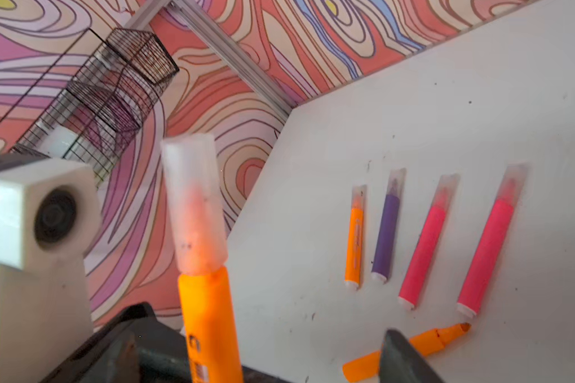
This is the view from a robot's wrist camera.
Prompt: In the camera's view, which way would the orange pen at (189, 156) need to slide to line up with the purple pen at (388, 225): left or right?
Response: right

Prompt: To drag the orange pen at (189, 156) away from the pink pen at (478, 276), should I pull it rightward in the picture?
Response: no

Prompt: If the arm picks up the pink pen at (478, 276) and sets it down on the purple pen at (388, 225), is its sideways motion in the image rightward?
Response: no

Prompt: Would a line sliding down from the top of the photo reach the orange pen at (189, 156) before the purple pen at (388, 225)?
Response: yes

